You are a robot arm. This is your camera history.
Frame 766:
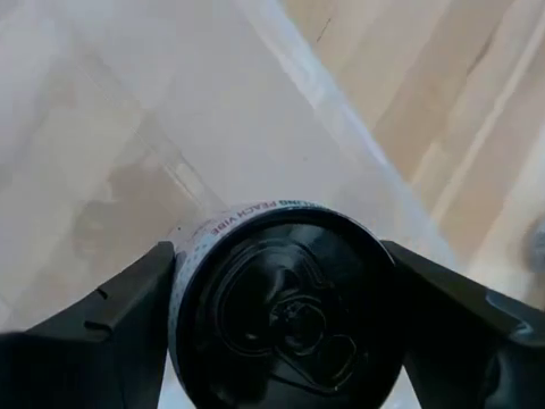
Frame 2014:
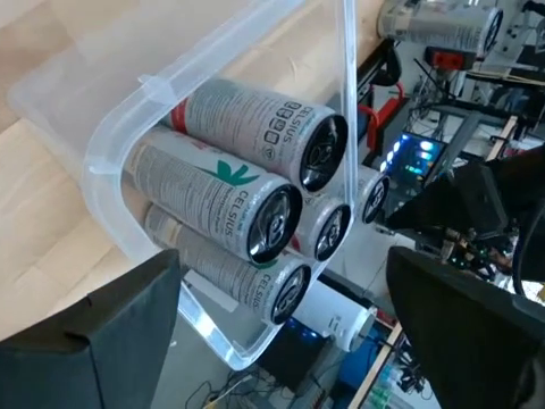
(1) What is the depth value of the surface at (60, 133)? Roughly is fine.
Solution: ~253 mm
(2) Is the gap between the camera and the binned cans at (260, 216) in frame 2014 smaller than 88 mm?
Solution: no
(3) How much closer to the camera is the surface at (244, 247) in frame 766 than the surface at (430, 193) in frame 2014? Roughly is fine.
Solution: 252 mm
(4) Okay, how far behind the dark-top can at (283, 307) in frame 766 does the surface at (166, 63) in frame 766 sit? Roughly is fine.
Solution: ~144 mm
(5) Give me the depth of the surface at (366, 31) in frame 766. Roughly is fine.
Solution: ~283 mm
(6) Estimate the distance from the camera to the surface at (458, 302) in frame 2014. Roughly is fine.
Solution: ~79 mm
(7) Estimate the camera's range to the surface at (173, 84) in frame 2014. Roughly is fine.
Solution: ~144 mm
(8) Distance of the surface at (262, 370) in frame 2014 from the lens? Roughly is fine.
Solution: ~2750 mm
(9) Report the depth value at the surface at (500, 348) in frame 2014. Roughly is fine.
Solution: ~69 mm
